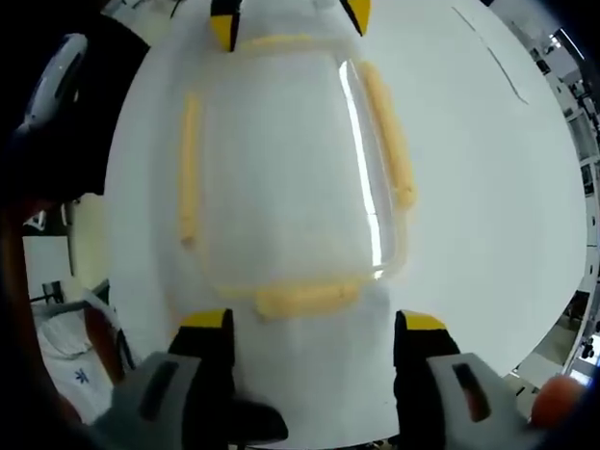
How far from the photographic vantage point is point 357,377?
0.122 m

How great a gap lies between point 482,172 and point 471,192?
0.093ft

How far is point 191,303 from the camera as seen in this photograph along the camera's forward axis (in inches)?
5.01

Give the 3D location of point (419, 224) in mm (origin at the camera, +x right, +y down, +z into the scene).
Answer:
(82, -1, 123)

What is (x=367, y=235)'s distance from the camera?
124mm

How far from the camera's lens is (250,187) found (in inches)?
5.01

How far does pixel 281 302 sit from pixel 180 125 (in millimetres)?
157

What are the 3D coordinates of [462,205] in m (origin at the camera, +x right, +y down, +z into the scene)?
(0.129, -0.016, 0.123)

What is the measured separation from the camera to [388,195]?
4.90 inches

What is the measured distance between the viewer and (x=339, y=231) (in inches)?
4.92

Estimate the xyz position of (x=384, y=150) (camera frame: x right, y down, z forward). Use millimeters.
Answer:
(58, -52, 125)

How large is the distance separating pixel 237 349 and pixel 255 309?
40 millimetres

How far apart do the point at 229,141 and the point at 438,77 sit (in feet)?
0.678

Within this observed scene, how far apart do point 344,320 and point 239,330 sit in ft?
0.242

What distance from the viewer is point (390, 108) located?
0.409 feet

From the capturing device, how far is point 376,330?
4.83 inches

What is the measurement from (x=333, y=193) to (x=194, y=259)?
0.106 metres

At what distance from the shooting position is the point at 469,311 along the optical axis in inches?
4.71
